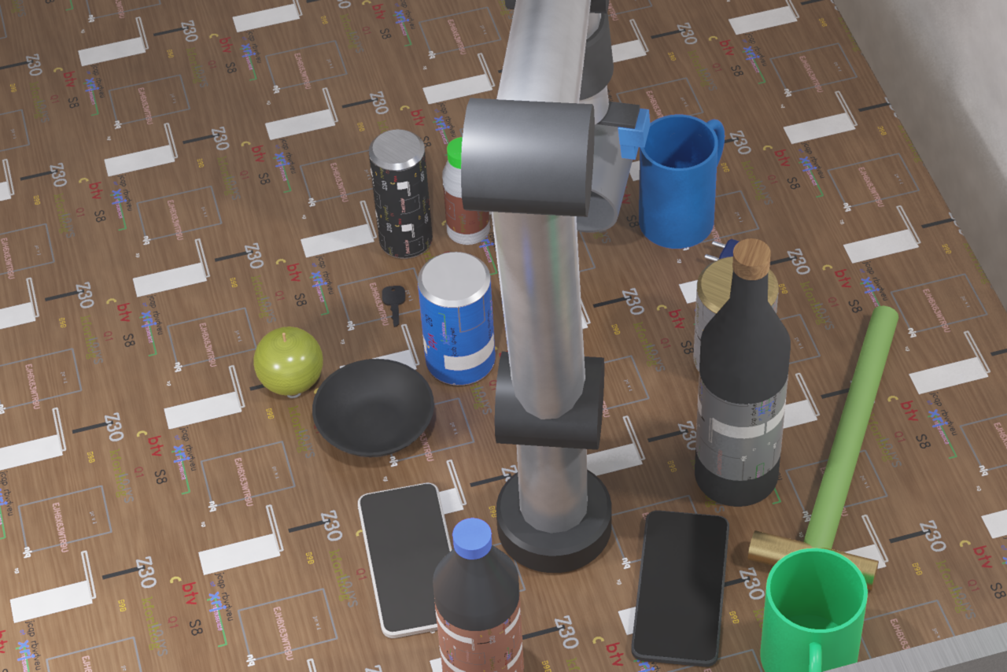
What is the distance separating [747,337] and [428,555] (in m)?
0.355

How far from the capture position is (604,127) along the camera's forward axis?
216.9 centimetres

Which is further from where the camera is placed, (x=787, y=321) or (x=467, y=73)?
(x=467, y=73)

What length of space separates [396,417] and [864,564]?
45.4 centimetres

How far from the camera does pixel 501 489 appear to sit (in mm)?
2058

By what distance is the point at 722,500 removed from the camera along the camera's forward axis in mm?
2073

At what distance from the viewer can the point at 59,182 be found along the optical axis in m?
2.361

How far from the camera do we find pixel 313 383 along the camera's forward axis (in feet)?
7.079

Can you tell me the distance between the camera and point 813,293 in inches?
87.80

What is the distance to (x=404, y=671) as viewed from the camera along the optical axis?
6.494 ft

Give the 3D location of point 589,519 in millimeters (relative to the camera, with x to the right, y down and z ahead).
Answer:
(75, 161, 2030)

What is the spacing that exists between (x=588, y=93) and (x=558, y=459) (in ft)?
1.083

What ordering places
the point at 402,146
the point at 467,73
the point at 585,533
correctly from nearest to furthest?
1. the point at 585,533
2. the point at 402,146
3. the point at 467,73

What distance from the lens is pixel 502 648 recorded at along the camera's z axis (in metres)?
1.883

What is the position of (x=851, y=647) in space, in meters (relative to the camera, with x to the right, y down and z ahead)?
(0.287, 0.256, 1.910)

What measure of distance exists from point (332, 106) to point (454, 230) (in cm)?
23.3

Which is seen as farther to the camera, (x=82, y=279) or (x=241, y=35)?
(x=241, y=35)
